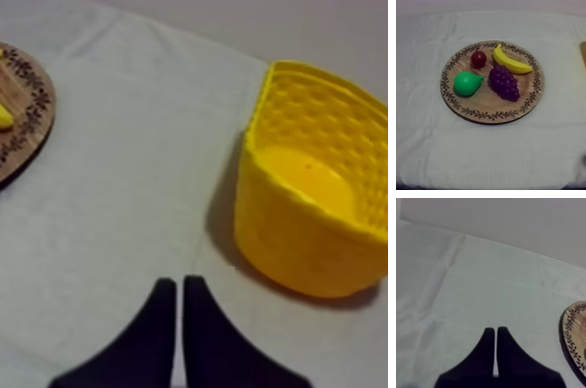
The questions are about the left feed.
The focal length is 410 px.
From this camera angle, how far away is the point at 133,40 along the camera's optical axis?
545 millimetres

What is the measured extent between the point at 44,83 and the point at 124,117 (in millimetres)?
96

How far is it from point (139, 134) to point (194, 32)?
0.282 metres

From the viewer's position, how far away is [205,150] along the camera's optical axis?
42.3cm

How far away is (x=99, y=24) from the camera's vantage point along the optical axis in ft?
1.820

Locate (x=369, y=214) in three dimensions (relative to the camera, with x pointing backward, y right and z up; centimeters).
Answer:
(-40.3, 18.5, -2.1)

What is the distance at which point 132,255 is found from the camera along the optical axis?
31.2 centimetres

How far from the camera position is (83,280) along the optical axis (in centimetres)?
28.4

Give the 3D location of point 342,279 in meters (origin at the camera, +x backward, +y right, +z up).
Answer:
(-0.298, 0.115, -0.066)

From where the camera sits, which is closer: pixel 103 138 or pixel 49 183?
pixel 49 183

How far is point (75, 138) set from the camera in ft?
1.249

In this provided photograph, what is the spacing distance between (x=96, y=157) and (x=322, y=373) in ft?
0.892

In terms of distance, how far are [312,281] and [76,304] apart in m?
0.178

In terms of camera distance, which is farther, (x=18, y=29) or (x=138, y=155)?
(x=18, y=29)

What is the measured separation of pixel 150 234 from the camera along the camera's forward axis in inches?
13.04

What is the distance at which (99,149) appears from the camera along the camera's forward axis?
0.380 meters

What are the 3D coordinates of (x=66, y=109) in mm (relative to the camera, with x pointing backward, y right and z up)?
(-405, -133, 88)

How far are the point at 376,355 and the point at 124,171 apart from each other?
281mm

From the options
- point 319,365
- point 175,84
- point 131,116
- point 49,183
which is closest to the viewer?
point 319,365

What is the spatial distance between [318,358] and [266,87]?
0.764 ft

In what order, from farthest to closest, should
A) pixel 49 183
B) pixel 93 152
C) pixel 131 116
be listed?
pixel 131 116
pixel 93 152
pixel 49 183

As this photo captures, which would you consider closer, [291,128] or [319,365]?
[319,365]

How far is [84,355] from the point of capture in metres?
0.247
